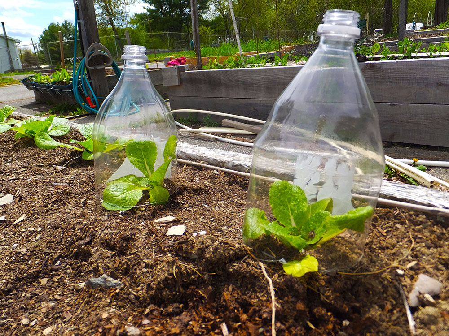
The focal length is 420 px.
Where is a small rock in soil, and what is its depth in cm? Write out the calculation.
Location: (104, 282)
Edges: (87, 281), (122, 283)
Size in the image = √((122 − 87)² + (283 − 281)²) = 35 px
Real size ≈ 3.6 cm
Depth = focal length × real size ÷ size in the image = 420 × 3.6 ÷ 35 = 43.2 cm
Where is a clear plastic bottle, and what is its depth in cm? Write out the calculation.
Location: (318, 160)
Edges: (297, 275), (345, 11)
Size in the image = √((345 − 297)² + (275 − 11)²) = 268 px
Real size ≈ 25.8 cm
Depth = focal length × real size ÷ size in the image = 420 × 25.8 ÷ 268 = 40.4 cm
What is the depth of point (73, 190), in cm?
58.2
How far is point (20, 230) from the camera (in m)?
0.508
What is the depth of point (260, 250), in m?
0.412
